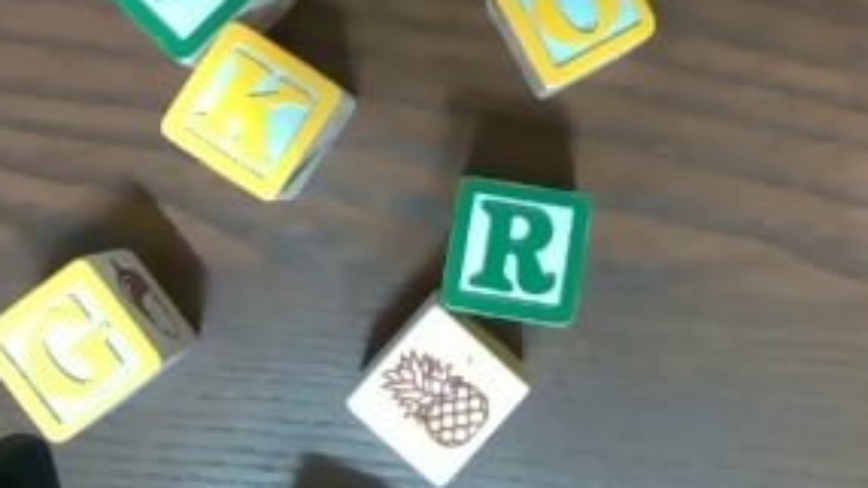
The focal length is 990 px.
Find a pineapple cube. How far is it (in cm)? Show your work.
Pixel: (441, 395)
Edge pixels: (390, 445), (489, 335)
Size in pixels = sqrt((489 - 390)**2 + (445 - 335)**2) = 148 px
True size ~ 3.3 cm
Depth = focal length * true size / size in pixels = 990 * 3.3 / 148 = 22.1 cm
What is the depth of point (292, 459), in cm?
24.6
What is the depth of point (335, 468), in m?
0.247
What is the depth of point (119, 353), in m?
0.215
